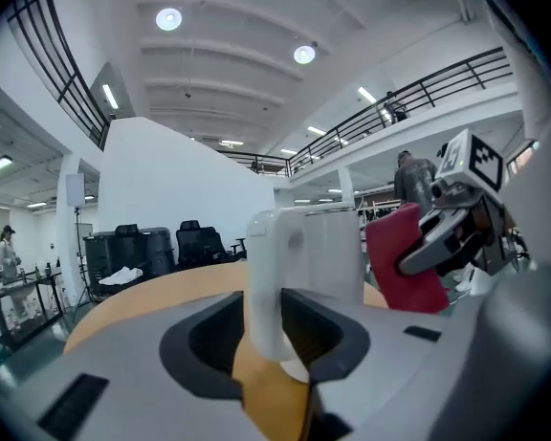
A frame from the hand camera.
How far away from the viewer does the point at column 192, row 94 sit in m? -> 4.00 m.
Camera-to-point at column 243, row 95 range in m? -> 4.70 m.
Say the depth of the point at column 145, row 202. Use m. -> 2.19 m.
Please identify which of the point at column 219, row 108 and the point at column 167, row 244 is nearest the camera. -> The point at column 167, row 244.
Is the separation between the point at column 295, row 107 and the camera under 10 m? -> Yes.
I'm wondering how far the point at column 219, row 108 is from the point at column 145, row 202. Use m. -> 5.50 m.
